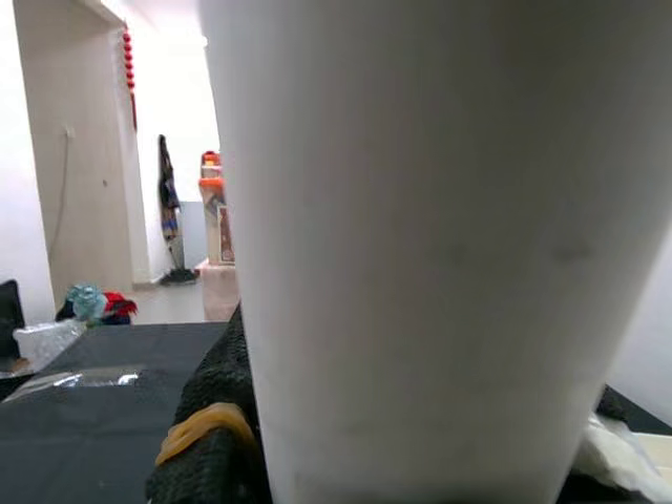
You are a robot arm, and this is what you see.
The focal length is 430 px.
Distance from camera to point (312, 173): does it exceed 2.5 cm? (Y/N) Y
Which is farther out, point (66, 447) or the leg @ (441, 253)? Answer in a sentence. When point (66, 447) and the leg @ (441, 253) are compared by camera distance, the farther is point (66, 447).
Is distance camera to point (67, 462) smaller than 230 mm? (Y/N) N
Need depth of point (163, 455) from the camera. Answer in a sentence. Seen from the camera, point (163, 455) lies at a depth of 6.6 cm.
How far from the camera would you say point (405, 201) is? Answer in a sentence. The camera sees point (405, 201) at a depth of 4.6 cm.
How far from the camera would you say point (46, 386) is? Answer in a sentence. From the lens, point (46, 386) is about 53.0 cm away.
